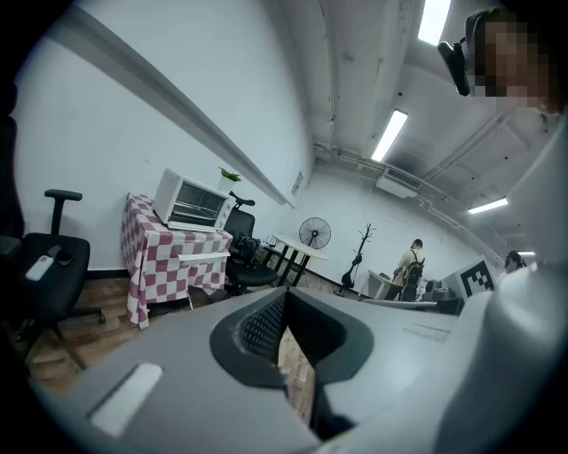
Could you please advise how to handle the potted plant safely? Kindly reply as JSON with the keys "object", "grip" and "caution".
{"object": "potted plant", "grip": "hold the pot gently by its sides", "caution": "keep it upright and avoid squeezing the leaves"}

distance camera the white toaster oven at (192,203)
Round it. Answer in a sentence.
From the viewpoint of this photo, the white toaster oven at (192,203) is 0.7m away.

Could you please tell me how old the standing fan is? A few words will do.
Sorry, the photo can't tell.

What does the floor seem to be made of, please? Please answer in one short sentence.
The floor seems to be made of wood or a wood-look material.

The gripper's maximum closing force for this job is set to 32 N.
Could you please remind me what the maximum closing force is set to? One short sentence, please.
The maximum closing force is set to 32 N.

